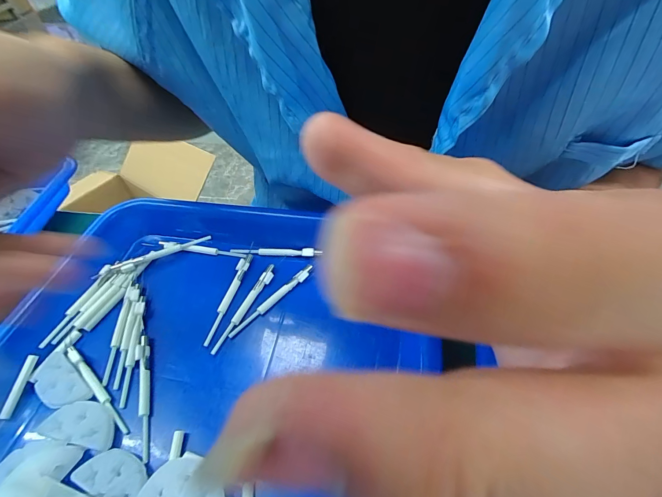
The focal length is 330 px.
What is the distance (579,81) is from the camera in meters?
0.139

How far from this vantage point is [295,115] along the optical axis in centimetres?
16.6

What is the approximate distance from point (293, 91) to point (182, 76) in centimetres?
10.0

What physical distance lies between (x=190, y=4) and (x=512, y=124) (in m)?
0.171

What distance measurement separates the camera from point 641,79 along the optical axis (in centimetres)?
13.2

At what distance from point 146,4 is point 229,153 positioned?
136.4 centimetres

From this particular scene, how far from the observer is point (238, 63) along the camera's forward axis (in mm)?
176

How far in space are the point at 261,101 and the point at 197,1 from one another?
0.171 ft

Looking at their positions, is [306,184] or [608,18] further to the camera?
[306,184]

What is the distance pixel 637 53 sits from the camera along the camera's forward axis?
0.126 m

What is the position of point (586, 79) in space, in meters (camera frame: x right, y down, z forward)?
(0.106, -0.070, 0.137)

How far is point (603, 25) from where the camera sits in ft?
0.418

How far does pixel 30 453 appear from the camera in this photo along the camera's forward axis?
0.164m

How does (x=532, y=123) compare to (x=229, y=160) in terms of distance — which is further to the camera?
(x=229, y=160)

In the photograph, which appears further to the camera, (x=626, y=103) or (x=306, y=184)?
(x=306, y=184)

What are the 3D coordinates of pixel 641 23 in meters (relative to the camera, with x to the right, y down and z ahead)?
(0.114, -0.082, 0.121)

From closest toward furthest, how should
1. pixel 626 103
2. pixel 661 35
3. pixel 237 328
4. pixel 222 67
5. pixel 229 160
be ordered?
pixel 661 35 → pixel 626 103 → pixel 222 67 → pixel 237 328 → pixel 229 160

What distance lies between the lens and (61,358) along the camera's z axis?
0.195 m

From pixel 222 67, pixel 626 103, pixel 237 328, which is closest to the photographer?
pixel 626 103

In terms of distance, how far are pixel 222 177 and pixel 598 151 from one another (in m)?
1.390

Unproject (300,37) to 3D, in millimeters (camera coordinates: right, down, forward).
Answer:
(-13, -91, 142)

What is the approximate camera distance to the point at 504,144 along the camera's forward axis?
17.0cm

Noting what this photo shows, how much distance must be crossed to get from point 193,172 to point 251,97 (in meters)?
0.754
